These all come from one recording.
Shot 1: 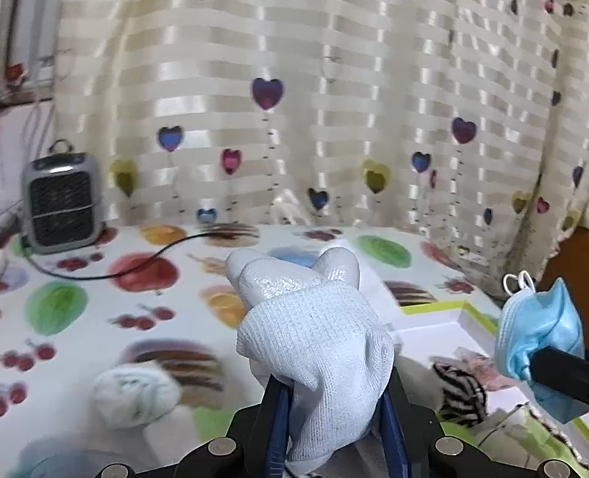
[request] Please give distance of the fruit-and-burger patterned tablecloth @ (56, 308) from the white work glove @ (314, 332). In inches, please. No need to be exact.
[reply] 15
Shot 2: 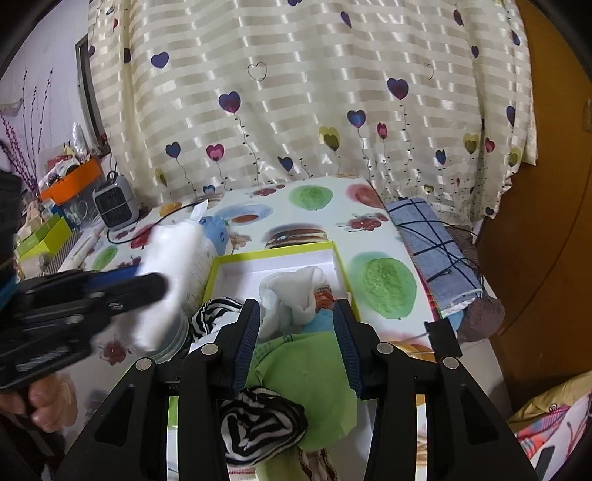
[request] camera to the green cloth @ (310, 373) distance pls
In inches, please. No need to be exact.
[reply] 5
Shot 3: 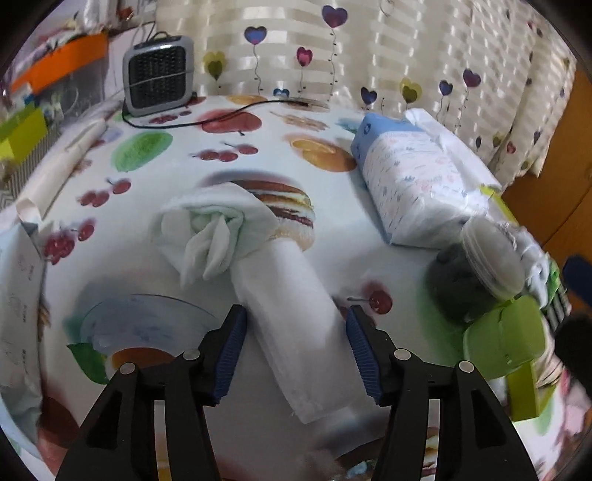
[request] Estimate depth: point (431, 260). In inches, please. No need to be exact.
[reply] 7
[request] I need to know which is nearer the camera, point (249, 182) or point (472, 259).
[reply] point (472, 259)
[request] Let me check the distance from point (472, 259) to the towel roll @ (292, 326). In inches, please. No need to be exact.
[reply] 5
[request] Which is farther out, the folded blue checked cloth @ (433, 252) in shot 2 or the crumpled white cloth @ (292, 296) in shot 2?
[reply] folded blue checked cloth
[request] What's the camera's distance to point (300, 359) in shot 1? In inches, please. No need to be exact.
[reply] 4
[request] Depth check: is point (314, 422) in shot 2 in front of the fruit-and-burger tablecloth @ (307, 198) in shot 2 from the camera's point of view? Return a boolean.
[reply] true
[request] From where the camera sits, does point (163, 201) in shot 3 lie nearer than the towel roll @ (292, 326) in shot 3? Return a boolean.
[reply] false
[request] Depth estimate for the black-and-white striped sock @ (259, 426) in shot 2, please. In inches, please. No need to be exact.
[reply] 4
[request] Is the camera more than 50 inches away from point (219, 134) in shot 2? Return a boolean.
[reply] false
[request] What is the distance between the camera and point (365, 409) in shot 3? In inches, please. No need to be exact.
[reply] 4
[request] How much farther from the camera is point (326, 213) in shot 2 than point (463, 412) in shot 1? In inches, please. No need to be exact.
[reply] 5
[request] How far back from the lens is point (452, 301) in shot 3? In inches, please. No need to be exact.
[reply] 6
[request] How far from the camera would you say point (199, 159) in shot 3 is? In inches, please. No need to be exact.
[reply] 8
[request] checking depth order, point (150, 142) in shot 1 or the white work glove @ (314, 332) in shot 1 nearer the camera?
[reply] white work glove @ (314, 332) in shot 1
